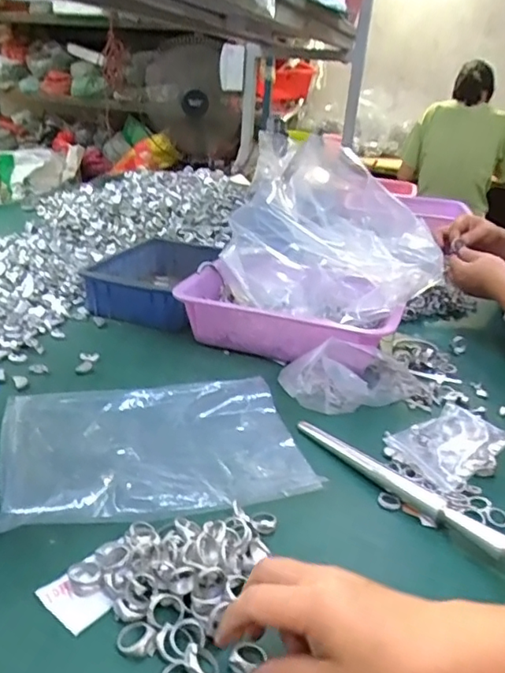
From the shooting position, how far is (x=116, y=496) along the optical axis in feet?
1.504

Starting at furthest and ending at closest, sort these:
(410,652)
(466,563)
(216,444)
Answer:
(216,444), (466,563), (410,652)

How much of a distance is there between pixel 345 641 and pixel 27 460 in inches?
14.01

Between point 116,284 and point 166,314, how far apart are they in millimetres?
86

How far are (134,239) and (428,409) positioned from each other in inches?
30.08

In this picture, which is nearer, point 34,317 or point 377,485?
point 377,485

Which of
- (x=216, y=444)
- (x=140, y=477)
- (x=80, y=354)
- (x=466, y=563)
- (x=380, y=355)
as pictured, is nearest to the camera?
(x=466, y=563)

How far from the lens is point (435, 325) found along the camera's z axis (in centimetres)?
90.1

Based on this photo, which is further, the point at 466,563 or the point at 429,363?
the point at 429,363

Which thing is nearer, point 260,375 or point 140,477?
point 140,477

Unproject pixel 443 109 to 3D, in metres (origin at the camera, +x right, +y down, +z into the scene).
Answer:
(0.650, -0.772, 1.880)

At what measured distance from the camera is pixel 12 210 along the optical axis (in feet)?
4.637

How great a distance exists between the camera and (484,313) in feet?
3.057

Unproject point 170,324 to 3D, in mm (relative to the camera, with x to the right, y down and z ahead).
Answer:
(-124, -18, 826)

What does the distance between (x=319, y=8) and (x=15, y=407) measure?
0.957m

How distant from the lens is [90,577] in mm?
402

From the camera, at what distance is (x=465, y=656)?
10.78 inches

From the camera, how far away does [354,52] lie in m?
1.619

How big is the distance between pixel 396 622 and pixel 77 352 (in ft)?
1.865

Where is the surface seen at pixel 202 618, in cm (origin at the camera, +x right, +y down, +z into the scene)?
(-3.4, 19.3, 36.9)

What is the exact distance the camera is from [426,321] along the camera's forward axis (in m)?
0.905

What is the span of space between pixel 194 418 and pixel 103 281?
0.310 metres

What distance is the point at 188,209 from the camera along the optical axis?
4.398ft
